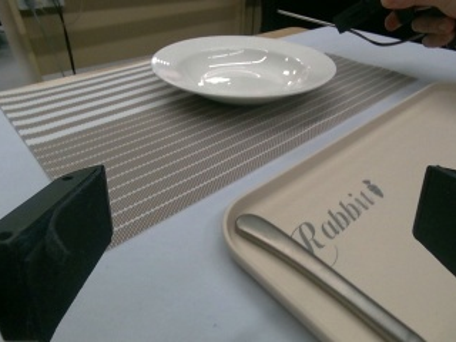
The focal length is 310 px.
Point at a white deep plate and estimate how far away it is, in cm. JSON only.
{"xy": [237, 69], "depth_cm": 41.8}
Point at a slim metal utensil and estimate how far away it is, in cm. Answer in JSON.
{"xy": [255, 230], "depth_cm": 18.7}
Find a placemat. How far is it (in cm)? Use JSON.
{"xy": [175, 143], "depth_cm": 27.9}
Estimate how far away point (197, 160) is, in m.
0.260
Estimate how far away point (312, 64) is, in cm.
37.2
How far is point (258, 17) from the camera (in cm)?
189.8
